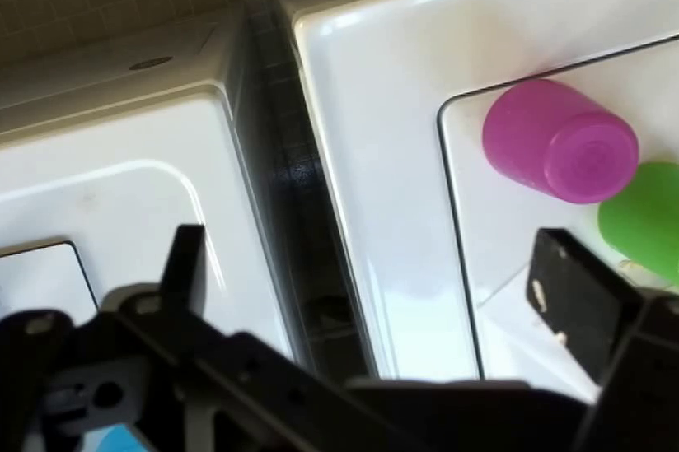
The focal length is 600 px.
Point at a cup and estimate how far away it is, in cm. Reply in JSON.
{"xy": [560, 144], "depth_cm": 35.1}
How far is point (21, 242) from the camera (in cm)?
47.0
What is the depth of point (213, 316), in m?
0.487
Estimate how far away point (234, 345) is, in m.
0.095
